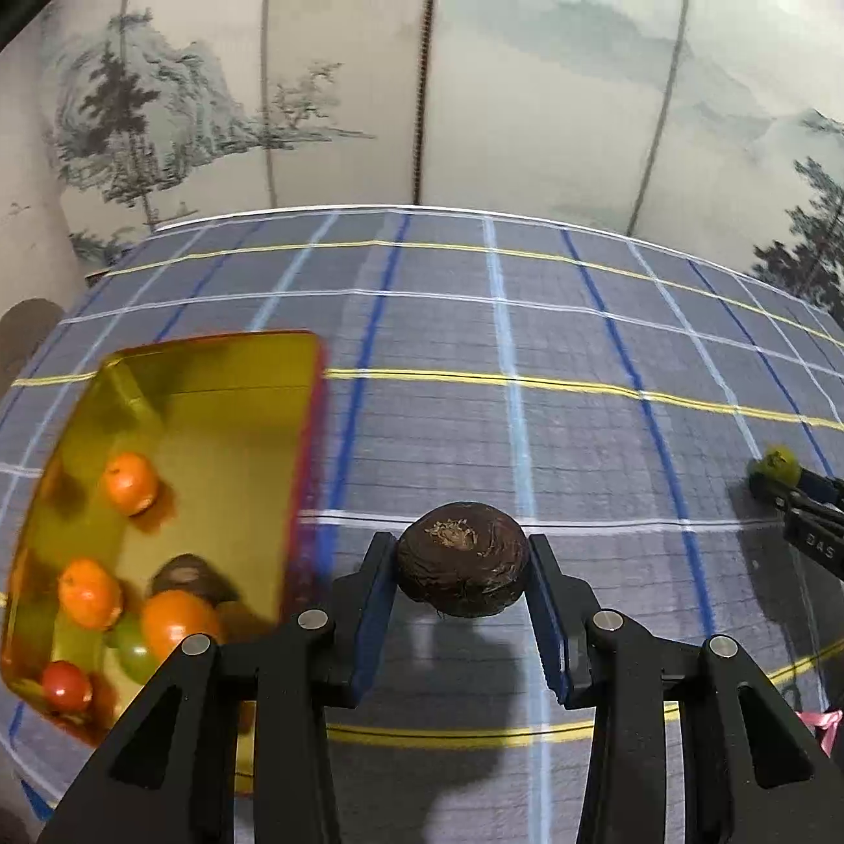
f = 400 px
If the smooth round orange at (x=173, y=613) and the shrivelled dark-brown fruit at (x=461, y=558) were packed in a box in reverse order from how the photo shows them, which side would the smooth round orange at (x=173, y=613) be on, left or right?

right

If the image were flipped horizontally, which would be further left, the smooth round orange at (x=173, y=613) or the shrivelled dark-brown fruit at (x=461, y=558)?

the shrivelled dark-brown fruit

